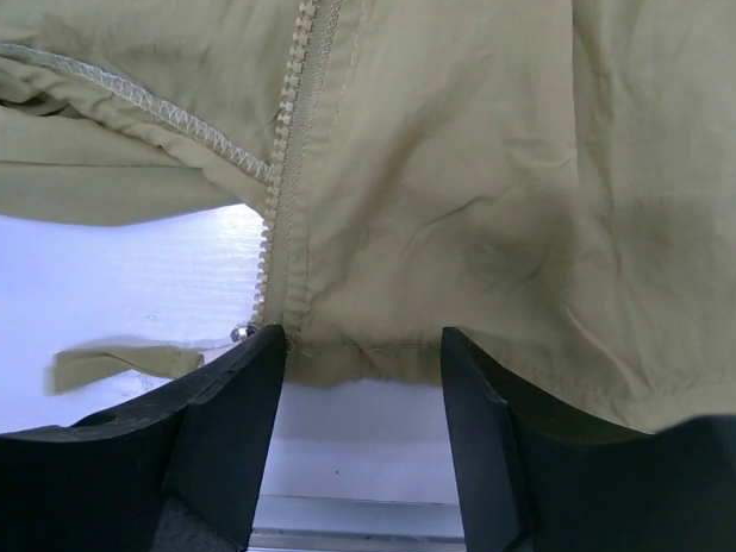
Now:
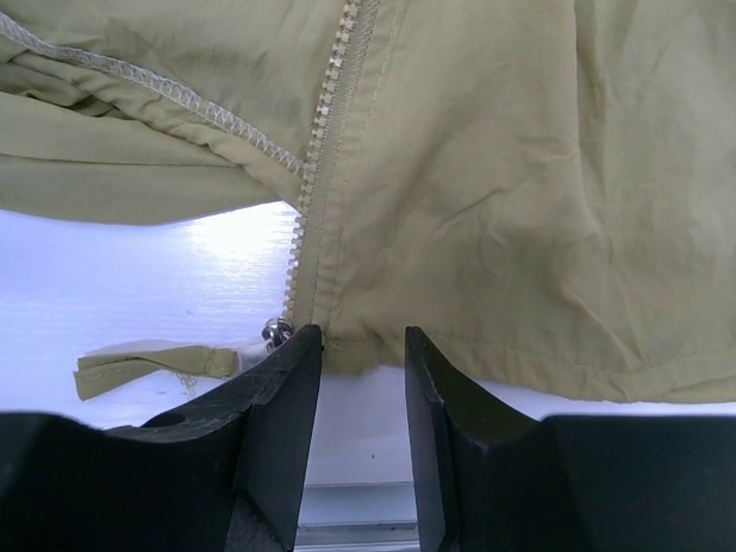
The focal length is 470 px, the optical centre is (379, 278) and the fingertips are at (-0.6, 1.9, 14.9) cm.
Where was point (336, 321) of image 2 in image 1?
[308, 328]
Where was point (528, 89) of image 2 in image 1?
[517, 82]
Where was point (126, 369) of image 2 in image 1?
[98, 365]
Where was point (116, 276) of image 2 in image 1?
[80, 276]
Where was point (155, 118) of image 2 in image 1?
[108, 117]
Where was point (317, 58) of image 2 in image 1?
[268, 53]
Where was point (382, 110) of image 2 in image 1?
[351, 106]
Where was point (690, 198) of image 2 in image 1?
[714, 209]
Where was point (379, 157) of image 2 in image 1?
[347, 158]
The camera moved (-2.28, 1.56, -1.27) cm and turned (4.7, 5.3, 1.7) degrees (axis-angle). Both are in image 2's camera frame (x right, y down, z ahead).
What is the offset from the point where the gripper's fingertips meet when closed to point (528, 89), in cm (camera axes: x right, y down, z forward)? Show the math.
Same point in image 1: (517, 82)
Lens distortion: small
Without the rotation = (517, 82) rotated by (-4.7, -5.3, -1.7) degrees = (463, 126)
Parallax in x = 463 - 528 = -65 px
Pixels from centre = 463 - 379 = 84 px
Depth = (focal length · move right - pixels from centre · move ahead) / parallax = (470 · (-2.28) - 84 · (-1.27)) / (-65) = (-1071.6 - (-106.68)) / (-65) = -964.92 / (-65) = 14.8 cm
Right of the camera = (x - centre x) · depth / focal length = (528 - 379) · 14.8 / 470 = 4.7 cm
Down from the camera = (y - centre y) · depth / focal length = (89 - 278) · 14.8 / 470 = -6.0 cm
Offset = (right, down, depth) - fingertips = (4.7, -6.0, 14.8) - (-0.6, 1.9, 14.9) = (5.3, -7.9, -0.1) cm
Between the fingers? no
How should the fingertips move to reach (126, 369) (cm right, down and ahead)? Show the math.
Same point in image 1: (98, 365)
Lens distortion: small
Without the rotation = (98, 365) rotated by (-4.7, -5.3, -1.7) degrees = (32, 422)
Parallax in x = 32 - 126 = -94 px
Pixels from centre = 32 - 379 = -347 px
Depth = (focal length · move right - pixels from centre · move ahead) / parallax = (470 · (-2.28) - (-347) · (-1.27)) / (-94) = (-1071.6 - 440.69) / (-94) = -1512.29 / (-94) = 16.1 cm
Right of the camera ≈ -8.8 cm
Down from the camera ≈ 3.2 cm
Offset = (right, down, depth) - fingertips = (-8.8, 3.2, 16.1) - (-0.6, 1.9, 14.9) = (-8.2, 1.3, 1.2) cm
Between the fingers? no
